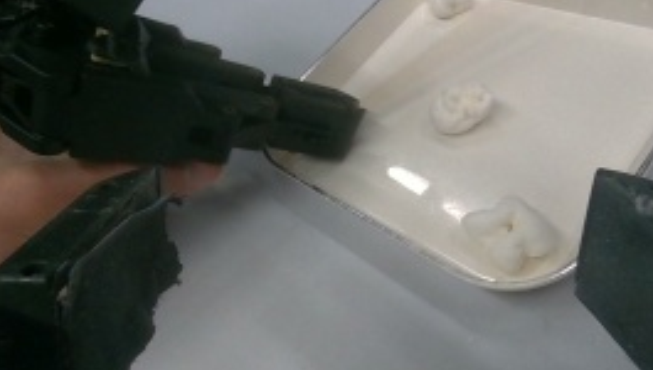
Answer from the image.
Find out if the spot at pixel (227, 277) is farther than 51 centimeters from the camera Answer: nope
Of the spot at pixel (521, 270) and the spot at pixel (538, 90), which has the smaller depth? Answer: Looking at the spot at pixel (521, 270) and the spot at pixel (538, 90), the camera sits closer to the spot at pixel (521, 270).
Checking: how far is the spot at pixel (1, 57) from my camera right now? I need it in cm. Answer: The spot at pixel (1, 57) appears at a camera distance of 16 centimeters.
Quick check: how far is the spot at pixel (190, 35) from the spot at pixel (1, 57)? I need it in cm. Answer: A straight line from the spot at pixel (190, 35) to the spot at pixel (1, 57) would be 21 centimeters long.
